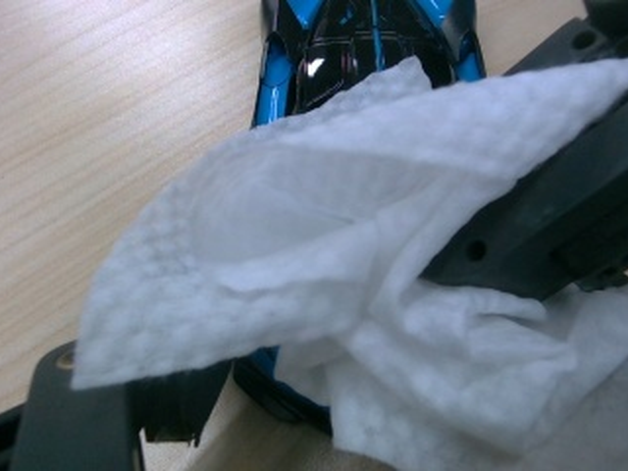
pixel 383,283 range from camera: 5.3cm
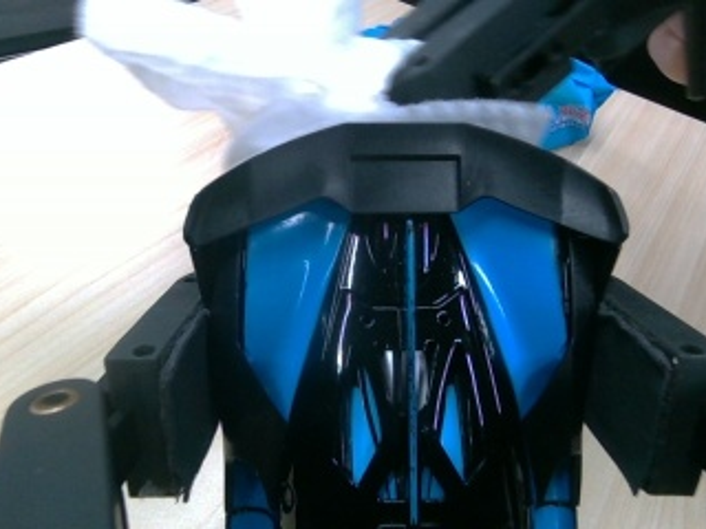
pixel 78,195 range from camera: 28.6cm
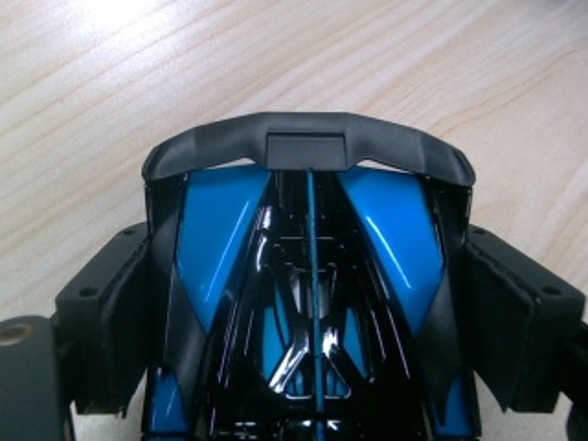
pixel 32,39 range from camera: 13.5cm
